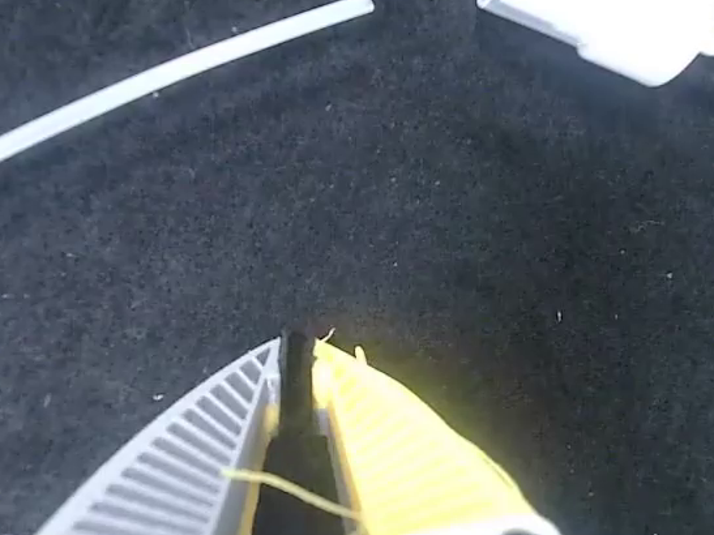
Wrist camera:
How far is the spot at <58, 90> from me, looking through this camera? [centimetres]
=> The depth is 11.5 centimetres.
Check whether the distance from the camera to the spot at <494, 509> is below 10 centimetres. Return a boolean.
=> true
The spot at <580, 478> farther than the spot at <106, 159> by? [centimetres]
=> 2.0 centimetres, approximately.
What's the camera's distance to the spot at <337, 287>? [centimetres]
=> The depth is 12.5 centimetres.
Find out if the spot at <5, 167> is farther than 20 centimetres from the camera
Return a boolean.
=> false
Is distance camera to the spot at <488, 338> smaller than 6 centimetres? Return a boolean.
=> false
